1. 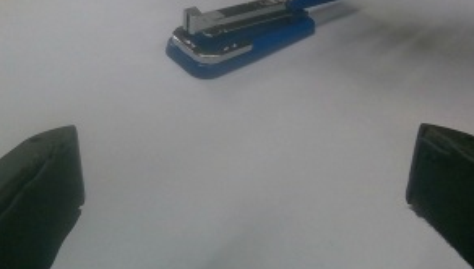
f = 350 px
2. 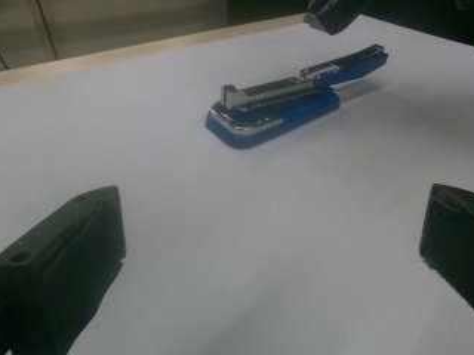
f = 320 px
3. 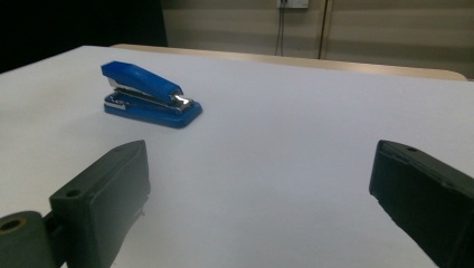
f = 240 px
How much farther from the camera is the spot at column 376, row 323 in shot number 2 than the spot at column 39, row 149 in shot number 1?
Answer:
8.4 cm.
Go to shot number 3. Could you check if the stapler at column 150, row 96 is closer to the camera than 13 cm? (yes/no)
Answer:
No.
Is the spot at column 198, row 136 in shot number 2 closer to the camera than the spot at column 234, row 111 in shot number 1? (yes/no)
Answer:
No.
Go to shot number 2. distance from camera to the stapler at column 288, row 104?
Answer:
Approx. 28.6 cm.
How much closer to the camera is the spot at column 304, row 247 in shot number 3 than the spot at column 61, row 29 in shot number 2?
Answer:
112.0 cm.
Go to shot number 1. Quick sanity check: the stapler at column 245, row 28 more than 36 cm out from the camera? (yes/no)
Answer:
No.
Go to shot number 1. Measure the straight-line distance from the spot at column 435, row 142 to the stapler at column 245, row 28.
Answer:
Approx. 21.0 cm.
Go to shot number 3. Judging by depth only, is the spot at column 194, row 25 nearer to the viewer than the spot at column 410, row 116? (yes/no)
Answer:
No.
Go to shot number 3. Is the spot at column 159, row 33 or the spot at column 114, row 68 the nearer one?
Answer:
The spot at column 114, row 68.
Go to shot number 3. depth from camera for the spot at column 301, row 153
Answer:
Approx. 23.1 cm.
